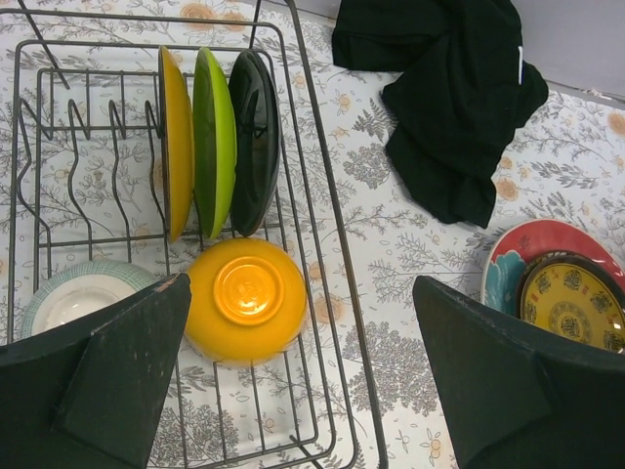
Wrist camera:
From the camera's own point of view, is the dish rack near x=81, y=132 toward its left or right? left
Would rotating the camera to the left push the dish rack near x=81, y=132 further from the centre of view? no
